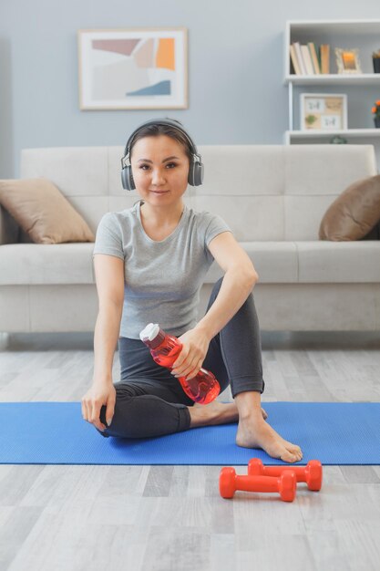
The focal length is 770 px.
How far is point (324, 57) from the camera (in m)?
5.08
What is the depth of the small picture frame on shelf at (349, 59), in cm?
510.5
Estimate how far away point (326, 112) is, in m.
5.18
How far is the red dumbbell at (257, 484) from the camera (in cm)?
142.7
